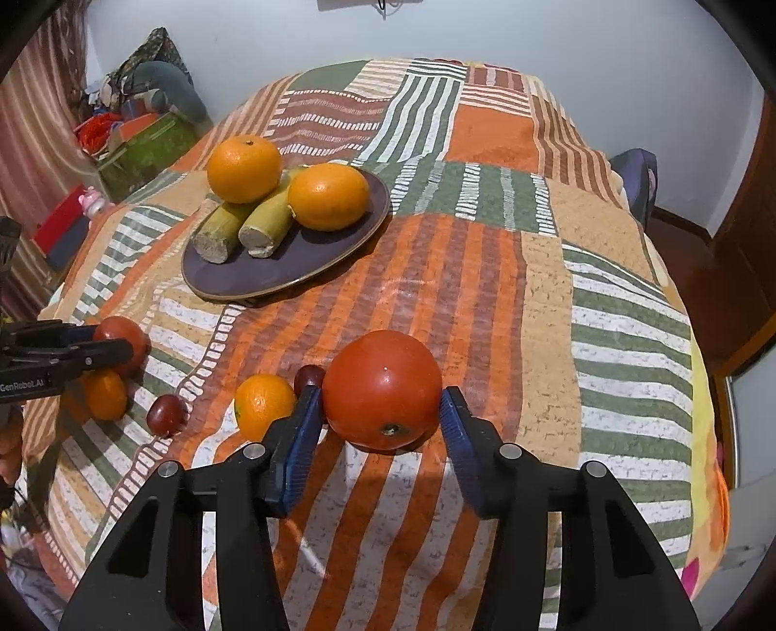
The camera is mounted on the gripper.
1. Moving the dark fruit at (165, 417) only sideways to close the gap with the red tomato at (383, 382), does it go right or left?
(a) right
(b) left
(a)
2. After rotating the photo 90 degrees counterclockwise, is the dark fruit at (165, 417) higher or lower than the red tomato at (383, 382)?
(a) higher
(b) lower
(b)
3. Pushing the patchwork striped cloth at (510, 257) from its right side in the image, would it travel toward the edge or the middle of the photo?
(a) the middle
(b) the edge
(a)
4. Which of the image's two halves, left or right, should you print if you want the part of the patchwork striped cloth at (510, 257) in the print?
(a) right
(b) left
(a)
